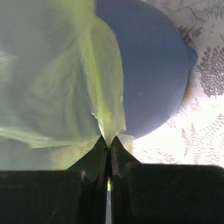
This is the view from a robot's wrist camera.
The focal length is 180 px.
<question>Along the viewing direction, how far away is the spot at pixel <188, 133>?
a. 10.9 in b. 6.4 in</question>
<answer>a.</answer>
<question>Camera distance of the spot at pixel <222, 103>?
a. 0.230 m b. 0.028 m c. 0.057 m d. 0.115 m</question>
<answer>a.</answer>
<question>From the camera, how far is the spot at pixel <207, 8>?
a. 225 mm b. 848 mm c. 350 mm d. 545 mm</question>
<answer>a.</answer>
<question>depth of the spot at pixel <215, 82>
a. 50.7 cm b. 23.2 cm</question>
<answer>b.</answer>
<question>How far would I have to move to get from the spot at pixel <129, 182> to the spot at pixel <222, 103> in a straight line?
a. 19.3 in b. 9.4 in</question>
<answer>b.</answer>
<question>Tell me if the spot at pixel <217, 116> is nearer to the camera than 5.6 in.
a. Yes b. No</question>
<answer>b.</answer>
